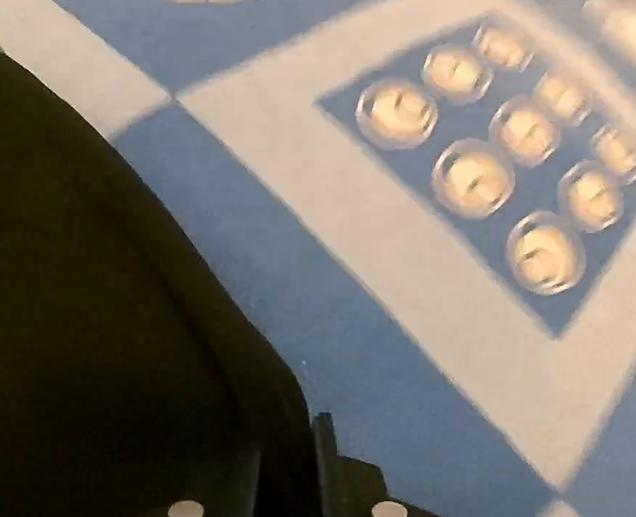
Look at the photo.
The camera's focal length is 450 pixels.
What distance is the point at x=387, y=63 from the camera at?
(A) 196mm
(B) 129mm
A
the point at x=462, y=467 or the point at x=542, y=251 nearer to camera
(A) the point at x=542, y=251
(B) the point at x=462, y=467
B
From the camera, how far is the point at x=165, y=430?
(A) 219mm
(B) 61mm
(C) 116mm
C
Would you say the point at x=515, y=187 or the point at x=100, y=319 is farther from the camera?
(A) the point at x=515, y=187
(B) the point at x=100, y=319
A
